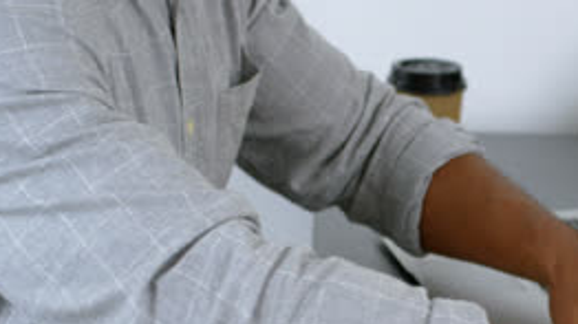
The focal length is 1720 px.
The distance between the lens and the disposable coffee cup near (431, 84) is 80.8 inches.
